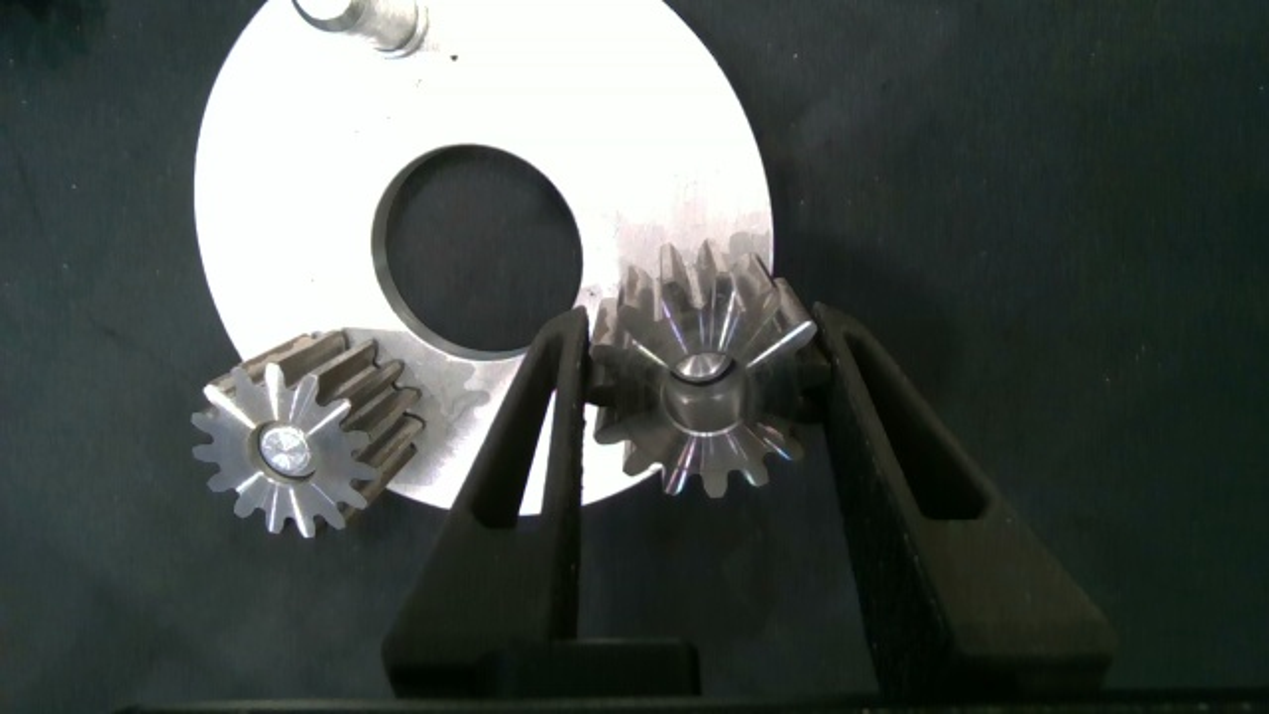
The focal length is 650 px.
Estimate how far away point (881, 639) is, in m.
0.08
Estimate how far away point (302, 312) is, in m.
0.16
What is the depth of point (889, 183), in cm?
14.6
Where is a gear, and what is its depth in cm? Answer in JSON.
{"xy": [310, 427], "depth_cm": 13.5}
